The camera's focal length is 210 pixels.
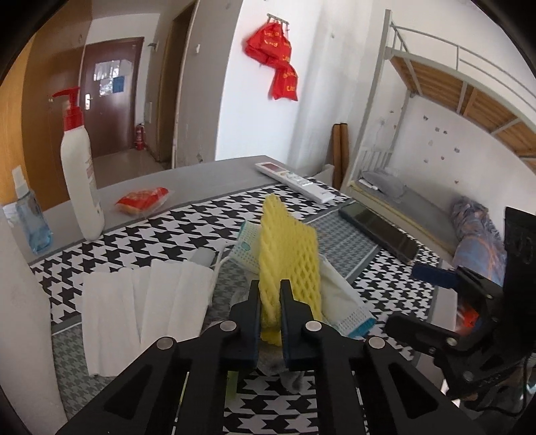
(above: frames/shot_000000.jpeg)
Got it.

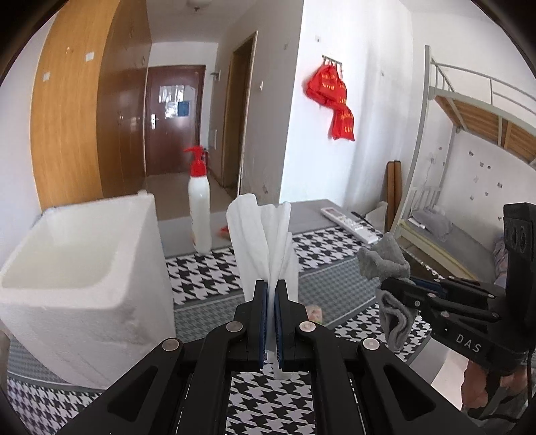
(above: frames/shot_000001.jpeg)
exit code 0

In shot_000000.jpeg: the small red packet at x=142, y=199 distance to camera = 26 cm
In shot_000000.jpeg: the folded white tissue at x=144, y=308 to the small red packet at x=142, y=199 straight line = 18 cm
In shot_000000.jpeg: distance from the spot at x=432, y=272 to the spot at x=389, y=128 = 219 cm
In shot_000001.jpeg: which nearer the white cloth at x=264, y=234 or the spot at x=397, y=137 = the white cloth at x=264, y=234
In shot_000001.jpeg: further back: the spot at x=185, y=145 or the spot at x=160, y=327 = the spot at x=185, y=145
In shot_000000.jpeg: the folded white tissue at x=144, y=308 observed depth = 14 cm
